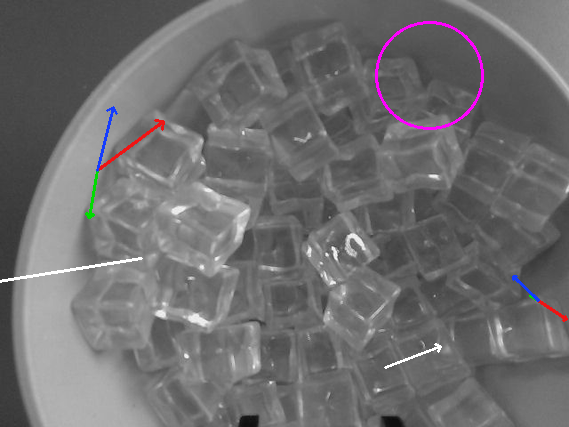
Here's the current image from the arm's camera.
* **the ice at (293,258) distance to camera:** 177mm
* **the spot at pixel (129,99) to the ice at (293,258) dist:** 91mm
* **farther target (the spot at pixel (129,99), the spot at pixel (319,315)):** The spot at pixel (319,315)
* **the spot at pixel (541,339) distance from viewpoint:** 168mm
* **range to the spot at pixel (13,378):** 194mm
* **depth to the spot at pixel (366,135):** 167mm
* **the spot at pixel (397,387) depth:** 176mm
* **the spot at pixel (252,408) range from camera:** 172mm
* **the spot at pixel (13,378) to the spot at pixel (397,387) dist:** 178mm
